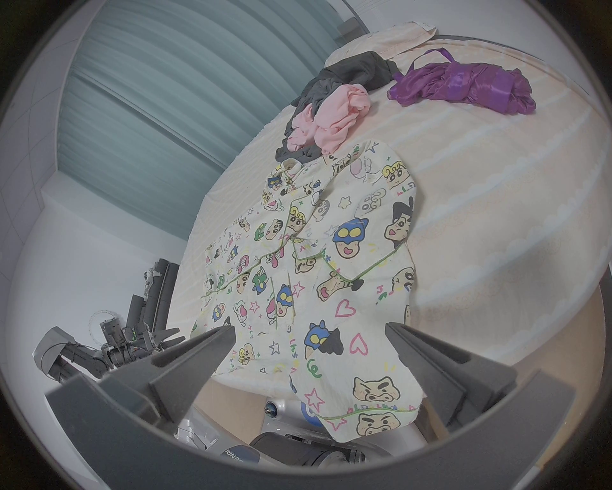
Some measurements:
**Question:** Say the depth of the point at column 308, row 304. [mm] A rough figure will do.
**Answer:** 211

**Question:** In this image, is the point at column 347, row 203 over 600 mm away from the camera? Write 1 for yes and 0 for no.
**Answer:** 0

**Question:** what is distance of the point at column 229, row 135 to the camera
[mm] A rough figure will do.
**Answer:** 1290

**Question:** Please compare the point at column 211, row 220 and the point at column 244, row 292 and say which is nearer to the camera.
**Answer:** point at column 244, row 292

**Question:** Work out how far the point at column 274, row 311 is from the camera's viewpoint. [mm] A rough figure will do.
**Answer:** 255

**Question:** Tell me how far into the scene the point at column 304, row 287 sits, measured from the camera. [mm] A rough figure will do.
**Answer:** 233

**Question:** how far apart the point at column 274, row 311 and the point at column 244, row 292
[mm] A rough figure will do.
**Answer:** 108

